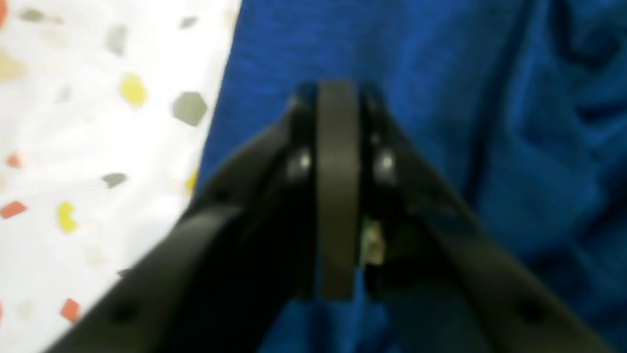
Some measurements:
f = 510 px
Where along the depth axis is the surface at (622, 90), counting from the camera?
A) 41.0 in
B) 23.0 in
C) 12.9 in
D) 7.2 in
D
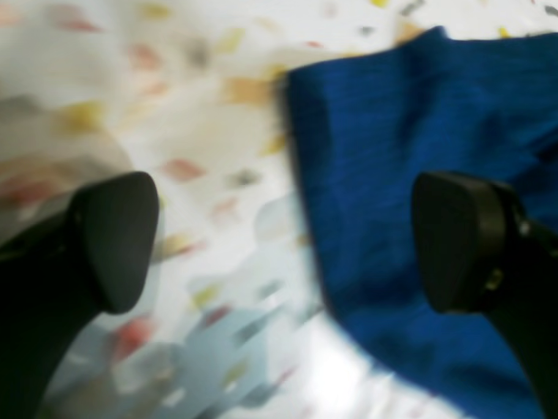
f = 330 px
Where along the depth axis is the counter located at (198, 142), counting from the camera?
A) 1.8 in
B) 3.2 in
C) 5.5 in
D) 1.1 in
C
